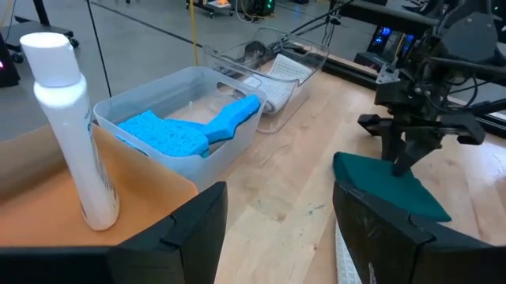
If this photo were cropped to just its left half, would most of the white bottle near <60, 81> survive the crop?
yes

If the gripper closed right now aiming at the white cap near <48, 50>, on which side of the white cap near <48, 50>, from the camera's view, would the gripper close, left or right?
right

